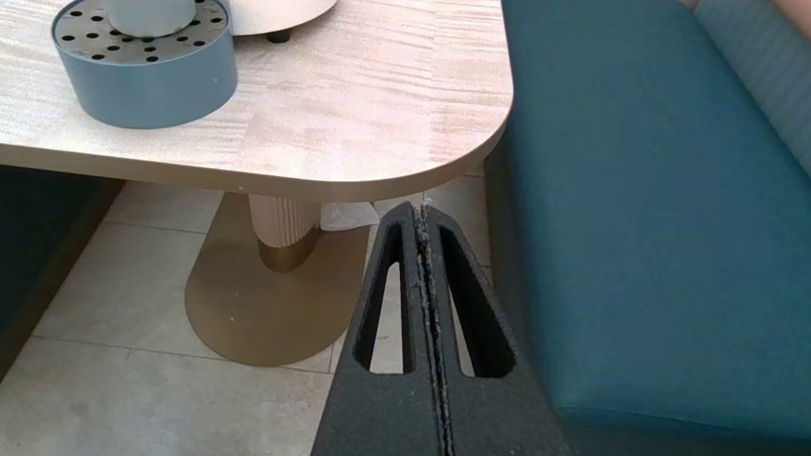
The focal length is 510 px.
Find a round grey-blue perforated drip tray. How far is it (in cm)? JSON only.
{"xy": [150, 82], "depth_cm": 33.6}
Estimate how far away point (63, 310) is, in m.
1.10
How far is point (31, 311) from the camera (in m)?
1.03
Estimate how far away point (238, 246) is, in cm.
124.0
